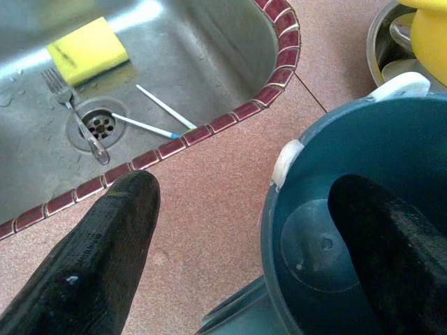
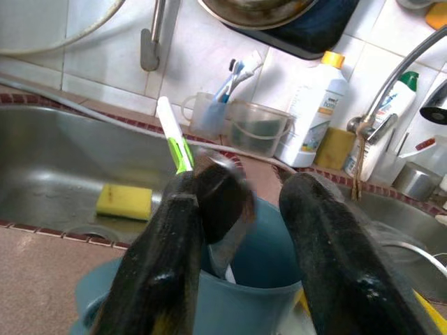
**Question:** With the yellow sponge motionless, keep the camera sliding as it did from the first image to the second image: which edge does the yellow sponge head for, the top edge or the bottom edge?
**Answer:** the bottom edge

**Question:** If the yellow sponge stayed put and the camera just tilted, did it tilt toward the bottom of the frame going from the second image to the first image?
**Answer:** yes

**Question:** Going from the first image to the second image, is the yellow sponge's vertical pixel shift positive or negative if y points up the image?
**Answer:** negative

